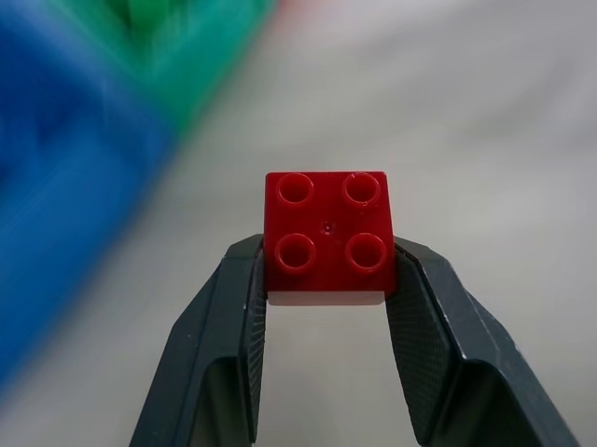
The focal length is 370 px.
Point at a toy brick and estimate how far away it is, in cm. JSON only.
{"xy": [328, 234], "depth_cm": 9.1}
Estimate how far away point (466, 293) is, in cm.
6.8
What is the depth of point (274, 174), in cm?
9.7
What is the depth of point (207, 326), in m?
0.06
